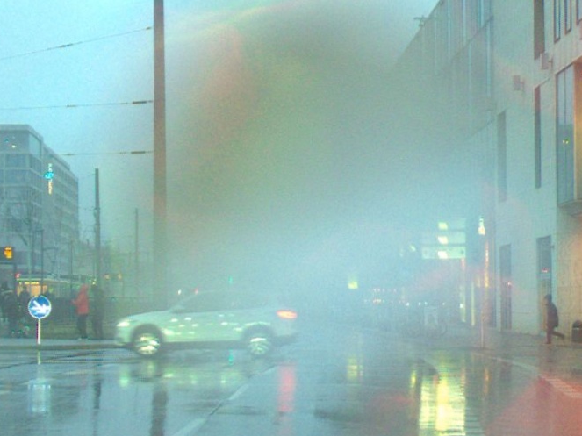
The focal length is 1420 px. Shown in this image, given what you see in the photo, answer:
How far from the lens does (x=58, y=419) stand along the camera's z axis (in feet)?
129

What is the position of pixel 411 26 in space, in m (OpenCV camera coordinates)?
(4.78, -7.21, 56.46)

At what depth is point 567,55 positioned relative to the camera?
4957 centimetres

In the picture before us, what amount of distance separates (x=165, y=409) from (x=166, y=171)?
917 centimetres

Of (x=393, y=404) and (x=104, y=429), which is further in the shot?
(x=393, y=404)

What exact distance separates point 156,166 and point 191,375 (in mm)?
13175

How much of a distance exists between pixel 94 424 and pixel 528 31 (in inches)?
1001

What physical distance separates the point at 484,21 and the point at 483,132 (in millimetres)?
4136

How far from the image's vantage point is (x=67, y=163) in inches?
1558

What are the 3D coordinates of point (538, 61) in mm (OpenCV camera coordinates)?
(9443, -5688, 54167)

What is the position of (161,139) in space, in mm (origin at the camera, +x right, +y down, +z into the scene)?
(-4144, -2382, 45864)

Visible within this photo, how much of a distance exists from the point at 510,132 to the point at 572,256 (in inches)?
382

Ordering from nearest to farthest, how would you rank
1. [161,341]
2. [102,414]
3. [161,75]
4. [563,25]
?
[161,341], [102,414], [161,75], [563,25]

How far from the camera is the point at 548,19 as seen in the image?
173 ft

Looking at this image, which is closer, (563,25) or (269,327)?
(269,327)

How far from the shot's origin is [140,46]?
39553 millimetres

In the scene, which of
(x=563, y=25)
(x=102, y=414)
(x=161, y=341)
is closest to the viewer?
(x=161, y=341)

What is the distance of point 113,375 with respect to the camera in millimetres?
39518

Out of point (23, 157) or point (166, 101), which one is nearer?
point (23, 157)

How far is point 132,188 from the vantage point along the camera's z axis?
3973cm

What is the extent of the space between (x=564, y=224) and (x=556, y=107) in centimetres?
405

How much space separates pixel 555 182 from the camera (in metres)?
51.2

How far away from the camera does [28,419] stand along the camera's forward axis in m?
39.1
